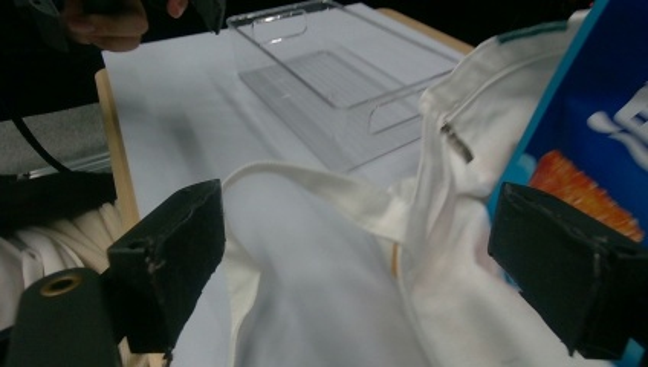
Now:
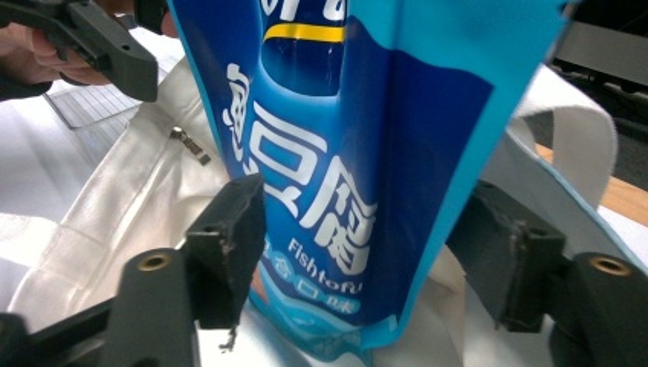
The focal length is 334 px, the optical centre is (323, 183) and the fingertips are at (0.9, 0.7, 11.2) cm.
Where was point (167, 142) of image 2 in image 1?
[440, 135]
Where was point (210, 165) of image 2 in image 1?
[472, 164]
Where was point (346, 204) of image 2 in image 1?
out of view
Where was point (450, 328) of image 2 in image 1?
out of view
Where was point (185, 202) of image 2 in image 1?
[455, 200]
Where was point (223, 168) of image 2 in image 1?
[486, 170]
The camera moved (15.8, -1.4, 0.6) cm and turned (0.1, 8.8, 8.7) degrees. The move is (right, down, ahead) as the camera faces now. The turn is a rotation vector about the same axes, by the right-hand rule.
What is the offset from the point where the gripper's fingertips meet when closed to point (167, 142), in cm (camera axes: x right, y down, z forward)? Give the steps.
In image 1: (440, 135)
Lens distortion: small
Without the rotation = (440, 135) rotated by (-0.1, -8.8, -8.7) degrees = (377, 125)
Shift in x = 377 − 167 = 210 px
Pixels from centre = 377 − 323 = 54 px
Depth = (focal length × move right − pixels from centre × move ahead) ÷ shift = (334 × 15.8 − 54 × 0.6) ÷ 210 = (5277.2 − 32.4) ÷ 210 = 5244.8 ÷ 210 = 25.0 cm
Right of the camera = (x − centre x) × depth ÷ focal length = (167 − 323) × 25.0 ÷ 334 = -11.7 cm
Down from the camera = (y − centre y) × depth ÷ focal length = (142 − 183) × 25.0 ÷ 334 = -3.1 cm
From the fingertips = (right, down, depth) − fingertips = (-11.7, -3.1, 25.0) − (0.9, 0.7, 11.2) = (-12.6, -3.8, 13.8) cm
If I closed now, would that point be between the fingertips? no
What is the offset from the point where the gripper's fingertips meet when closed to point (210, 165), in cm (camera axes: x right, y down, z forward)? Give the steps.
In image 1: (472, 164)
Lens distortion: small
Without the rotation = (472, 164) rotated by (-0.1, -8.8, -8.7) degrees = (410, 148)
Shift in x = 410 − 210 = 200 px
Pixels from centre = 410 − 323 = 87 px
Depth = (focal length × move right − pixels from centre × move ahead) ÷ shift = (334 × 15.8 − 87 × 0.6) ÷ 200 = (5277.2 − 52.2) ÷ 200 = 5225 ÷ 200 = 26.1 cm
Right of the camera = (x − centre x) × depth ÷ focal length = (210 − 323) × 26.1 ÷ 334 = -8.8 cm
Down from the camera = (y − centre y) × depth ÷ focal length = (165 − 183) × 26.1 ÷ 334 = -1.4 cm
From the fingertips = (right, down, depth) − fingertips = (-8.8, -1.4, 26.1) − (0.9, 0.7, 11.2) = (-9.7, -2.1, 14.9) cm
If I closed now, would that point be between the fingertips? no
